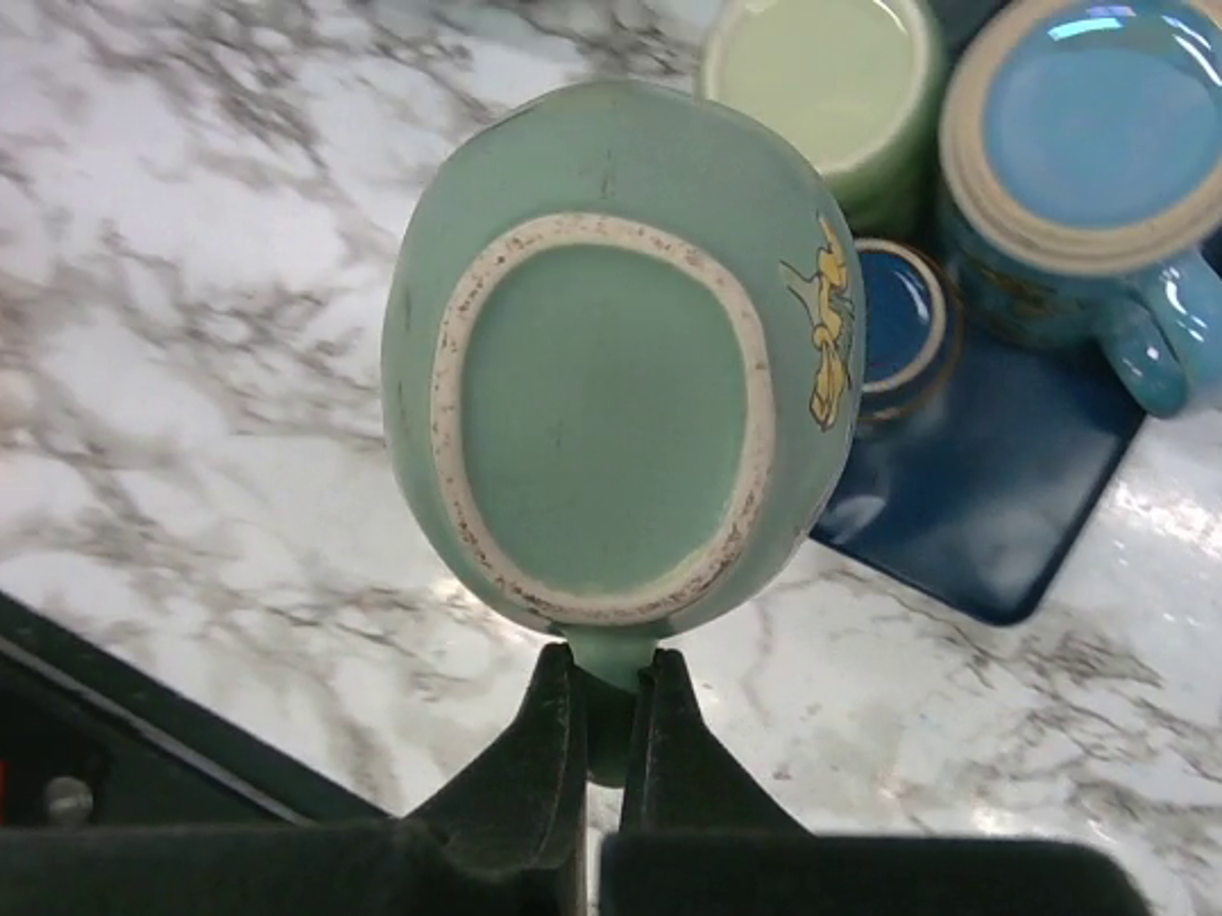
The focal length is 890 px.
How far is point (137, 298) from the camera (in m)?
0.474
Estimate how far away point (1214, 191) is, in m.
0.232
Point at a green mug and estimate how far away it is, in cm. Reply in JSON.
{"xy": [626, 316], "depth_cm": 9.9}
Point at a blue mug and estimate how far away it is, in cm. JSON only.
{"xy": [1105, 134], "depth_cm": 23.8}
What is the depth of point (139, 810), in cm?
48.7
